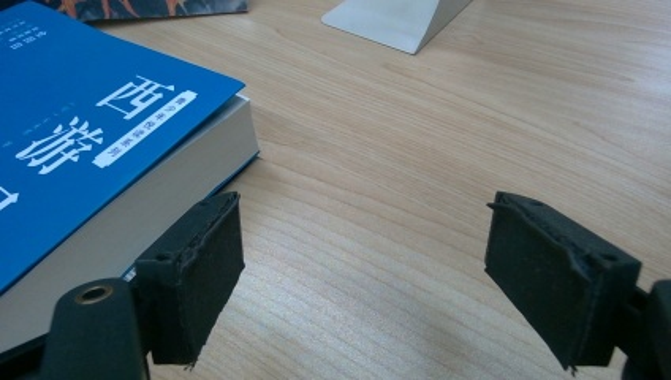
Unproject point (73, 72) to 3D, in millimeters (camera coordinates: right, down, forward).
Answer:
(-120, -55, 157)

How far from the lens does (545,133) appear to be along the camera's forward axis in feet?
0.609

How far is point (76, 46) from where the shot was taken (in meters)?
0.171

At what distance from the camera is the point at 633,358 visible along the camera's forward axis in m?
0.060

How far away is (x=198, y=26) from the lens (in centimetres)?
26.5

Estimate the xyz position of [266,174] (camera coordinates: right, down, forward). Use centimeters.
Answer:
(-3.4, -0.8, 17.5)

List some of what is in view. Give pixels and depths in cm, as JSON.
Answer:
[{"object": "blue book", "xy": [72, 143], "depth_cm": 12.8}]

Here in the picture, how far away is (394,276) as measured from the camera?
14.1 cm

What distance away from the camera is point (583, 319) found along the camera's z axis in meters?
0.063

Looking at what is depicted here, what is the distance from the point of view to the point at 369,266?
144 mm

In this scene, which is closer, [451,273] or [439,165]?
[451,273]

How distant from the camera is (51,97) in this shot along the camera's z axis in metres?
0.146

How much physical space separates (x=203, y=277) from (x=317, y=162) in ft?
0.374

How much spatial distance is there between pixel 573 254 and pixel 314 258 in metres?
0.099

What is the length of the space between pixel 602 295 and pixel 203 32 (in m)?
0.283

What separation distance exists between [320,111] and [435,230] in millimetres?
97

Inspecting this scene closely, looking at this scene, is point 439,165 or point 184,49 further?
point 184,49

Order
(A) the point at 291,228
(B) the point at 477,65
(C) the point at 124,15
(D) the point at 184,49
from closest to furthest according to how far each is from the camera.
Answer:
(A) the point at 291,228
(B) the point at 477,65
(D) the point at 184,49
(C) the point at 124,15
